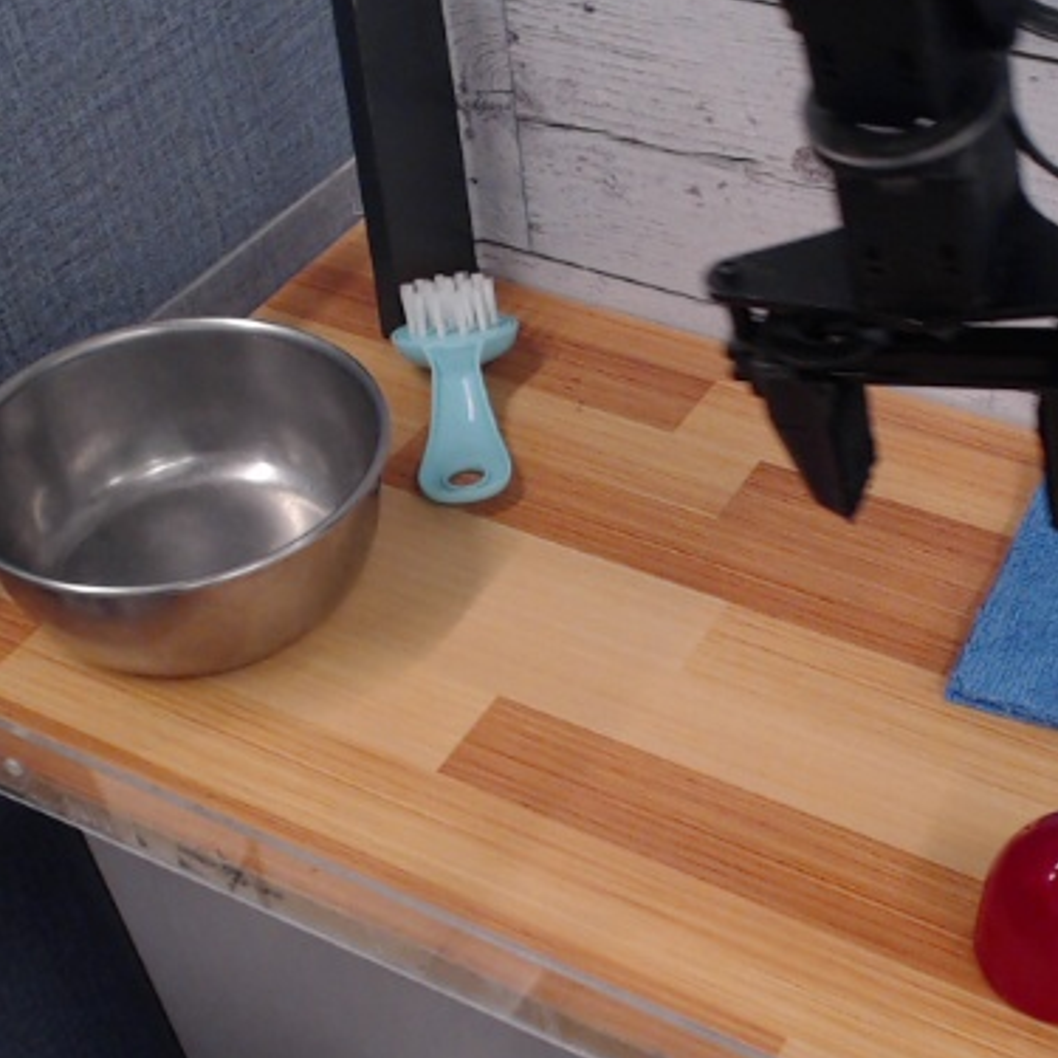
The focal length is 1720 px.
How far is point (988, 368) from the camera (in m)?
0.384
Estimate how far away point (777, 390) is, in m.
0.397
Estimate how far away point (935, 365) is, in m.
0.389
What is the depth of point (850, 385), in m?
0.417
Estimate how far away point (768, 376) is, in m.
0.394
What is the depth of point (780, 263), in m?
0.389
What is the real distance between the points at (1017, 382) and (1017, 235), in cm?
3.2
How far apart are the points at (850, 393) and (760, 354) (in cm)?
3.3
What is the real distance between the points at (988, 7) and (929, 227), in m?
0.048
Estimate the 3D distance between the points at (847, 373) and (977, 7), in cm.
10.5
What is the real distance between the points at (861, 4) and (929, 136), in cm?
2.9
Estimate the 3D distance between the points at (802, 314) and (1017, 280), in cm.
5.2
